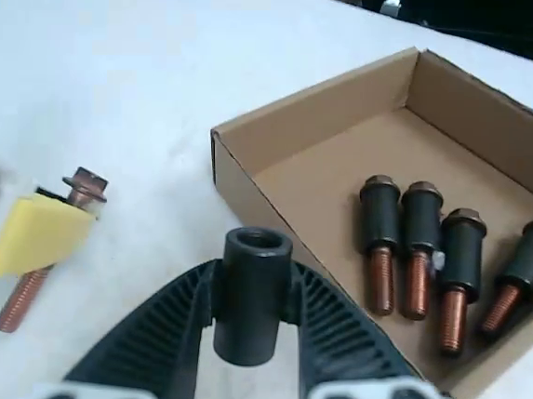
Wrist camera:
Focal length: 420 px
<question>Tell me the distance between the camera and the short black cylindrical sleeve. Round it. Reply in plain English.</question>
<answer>5 inches.</answer>
